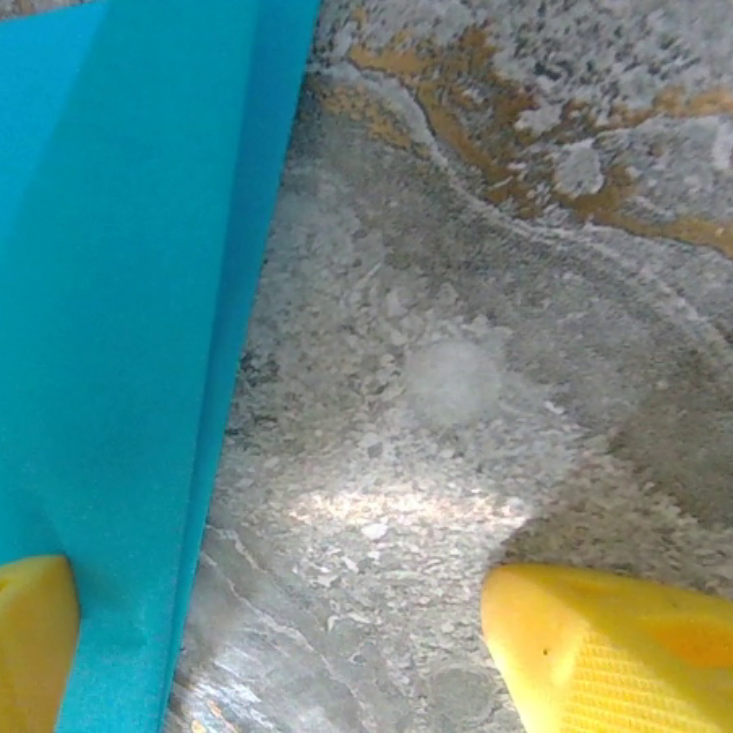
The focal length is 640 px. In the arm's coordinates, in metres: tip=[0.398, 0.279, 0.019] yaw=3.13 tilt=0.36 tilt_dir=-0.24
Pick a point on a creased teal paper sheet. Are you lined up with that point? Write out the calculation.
Creased teal paper sheet: at (36, 188)
Going straight down, the gripper lands at: (310, 556)
Offset right in the image: about -0.031 m
Offset up in the image: about 0.058 m
Image right, in the arm's axes = (cos(yaw), sin(yaw)) = (cos(3.13), sin(3.13)) = (-1.000, 0.012)
Image up, in the arm's axes = (-sin(yaw), cos(yaw)) = (-0.012, -1.000)
Move = offset right * image right + offset up * image up = -0.031 * (-1.000, 0.012) + 0.058 * (-0.012, -1.000) = (0.030, -0.058) m
Goal = tip + move = (0.398, 0.279) + (0.030, -0.058) = (0.428, 0.221) m
Distance to move = sqrt(0.030^2 + (-0.058)^2) = 0.065 m
Lined up (within 0.02 m)? 0.065 >= 0.02, so no
